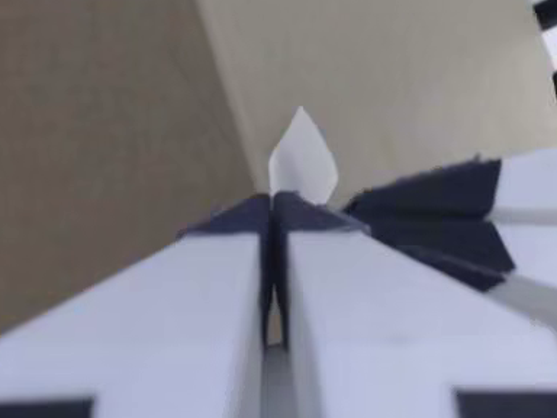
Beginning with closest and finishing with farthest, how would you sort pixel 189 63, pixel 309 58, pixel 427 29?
pixel 189 63
pixel 309 58
pixel 427 29

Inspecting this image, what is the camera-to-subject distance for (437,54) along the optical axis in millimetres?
320

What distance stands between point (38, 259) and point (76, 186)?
0.02 meters

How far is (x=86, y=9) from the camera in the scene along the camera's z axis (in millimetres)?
191

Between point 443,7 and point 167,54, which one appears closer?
point 167,54

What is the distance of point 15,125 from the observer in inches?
7.88

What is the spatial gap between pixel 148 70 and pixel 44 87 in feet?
0.09

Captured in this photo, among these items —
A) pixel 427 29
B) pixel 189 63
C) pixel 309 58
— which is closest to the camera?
pixel 189 63

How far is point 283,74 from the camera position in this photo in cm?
20.0

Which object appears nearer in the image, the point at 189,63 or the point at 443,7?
the point at 189,63

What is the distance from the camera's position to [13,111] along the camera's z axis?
0.20 metres

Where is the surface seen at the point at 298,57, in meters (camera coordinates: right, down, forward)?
(0.004, -0.035, 0.211)

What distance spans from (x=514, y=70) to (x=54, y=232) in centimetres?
29.2

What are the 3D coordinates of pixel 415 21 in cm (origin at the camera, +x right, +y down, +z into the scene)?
(4.6, -6.3, 30.9)

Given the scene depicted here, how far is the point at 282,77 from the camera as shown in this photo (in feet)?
0.65

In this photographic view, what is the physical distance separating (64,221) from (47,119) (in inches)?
0.87

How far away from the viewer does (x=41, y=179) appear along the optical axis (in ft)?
0.64

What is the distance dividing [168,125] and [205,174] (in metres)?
0.01

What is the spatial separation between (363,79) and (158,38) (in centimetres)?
7.8

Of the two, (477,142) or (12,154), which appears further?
(477,142)

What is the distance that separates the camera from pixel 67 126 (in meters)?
0.19

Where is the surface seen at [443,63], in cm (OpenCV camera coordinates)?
(5.8, -5.1, 32.2)

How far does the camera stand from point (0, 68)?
0.20 meters
